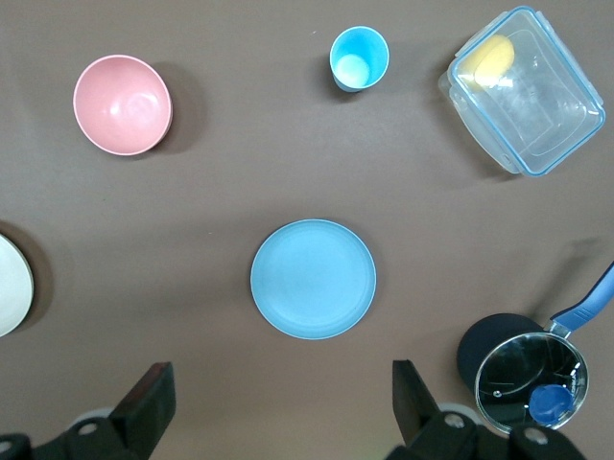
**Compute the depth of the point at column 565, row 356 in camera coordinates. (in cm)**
53.8

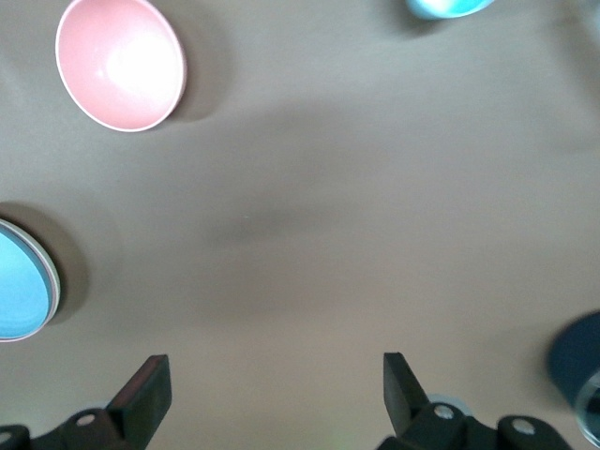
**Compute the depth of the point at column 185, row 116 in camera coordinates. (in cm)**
44.7

